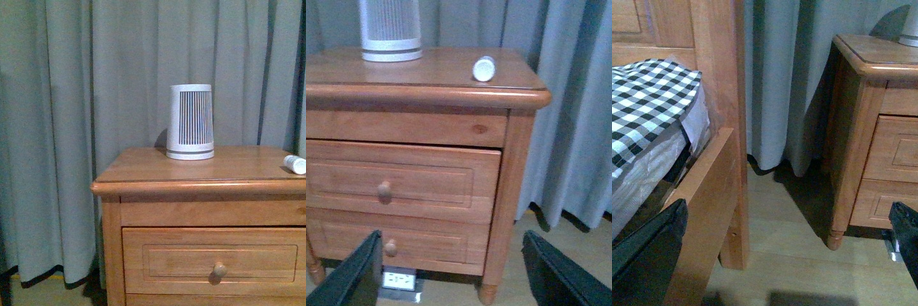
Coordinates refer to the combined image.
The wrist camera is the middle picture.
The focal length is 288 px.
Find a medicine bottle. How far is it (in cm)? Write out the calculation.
Location: (484, 68)
Edges: (484, 56), (484, 81)
Size in pixels = 81 - 56 = 25 px
Physical size ≈ 3.5 cm
Distance = focal length * physical size / size in pixels = 288 * 3.5 / 25 = 40.3 cm
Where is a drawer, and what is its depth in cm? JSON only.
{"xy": [328, 176], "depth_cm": 53.3}
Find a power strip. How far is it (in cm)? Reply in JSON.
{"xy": [400, 280], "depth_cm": 69.0}
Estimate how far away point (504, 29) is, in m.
0.687
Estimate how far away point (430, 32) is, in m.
0.707
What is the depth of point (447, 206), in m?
0.523
